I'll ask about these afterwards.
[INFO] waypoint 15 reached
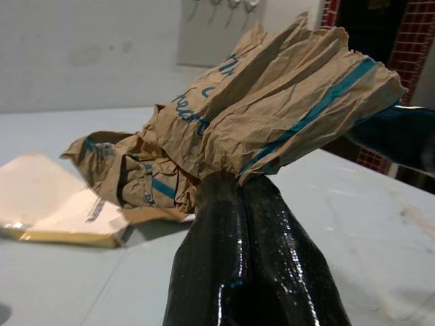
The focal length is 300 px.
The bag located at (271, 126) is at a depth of 10 cm.
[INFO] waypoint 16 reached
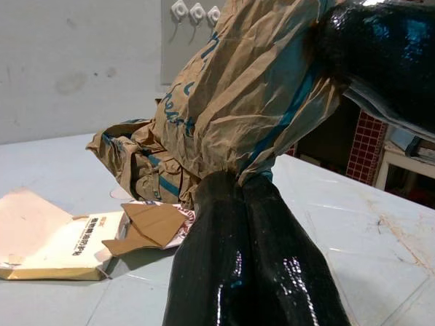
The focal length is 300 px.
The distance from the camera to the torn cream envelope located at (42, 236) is 32 cm.
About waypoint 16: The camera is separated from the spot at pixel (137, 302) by 25 cm.
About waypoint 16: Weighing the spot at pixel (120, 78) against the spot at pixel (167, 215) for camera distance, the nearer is the spot at pixel (167, 215).
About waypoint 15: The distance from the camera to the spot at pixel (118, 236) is 26 cm.
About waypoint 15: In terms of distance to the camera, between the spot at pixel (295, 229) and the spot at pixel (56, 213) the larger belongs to the spot at pixel (56, 213).
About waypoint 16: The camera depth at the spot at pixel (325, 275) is 6 cm.
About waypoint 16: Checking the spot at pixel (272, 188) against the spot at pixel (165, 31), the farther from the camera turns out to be the spot at pixel (165, 31).
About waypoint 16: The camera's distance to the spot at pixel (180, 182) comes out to 13 cm.
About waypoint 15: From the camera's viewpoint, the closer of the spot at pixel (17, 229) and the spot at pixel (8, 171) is the spot at pixel (17, 229).
